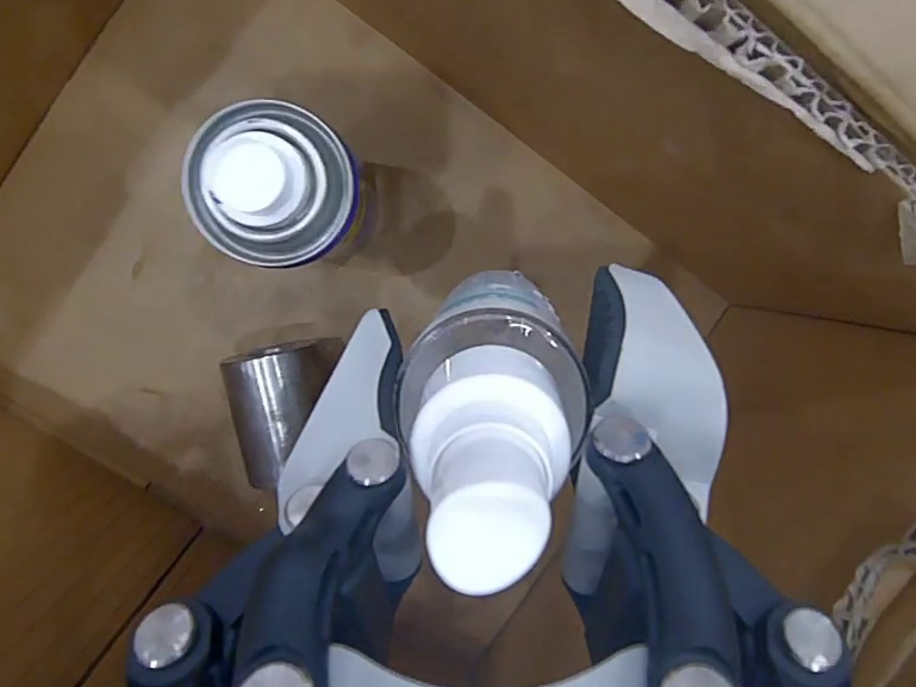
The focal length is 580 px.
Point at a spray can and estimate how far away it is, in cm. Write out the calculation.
Position in the image: (269, 194)
Edges: (182, 184), (361, 184)
Size in pixels = 361 - 182 = 179 px
Physical size ~ 4.5 cm
Depth = focal length * physical size / size in pixels = 580 * 4.5 / 179 = 14.6 cm
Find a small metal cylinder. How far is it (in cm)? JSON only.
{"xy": [274, 403], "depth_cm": 21.6}
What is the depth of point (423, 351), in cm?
10.3
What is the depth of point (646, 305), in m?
0.111
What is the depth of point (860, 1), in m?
0.101
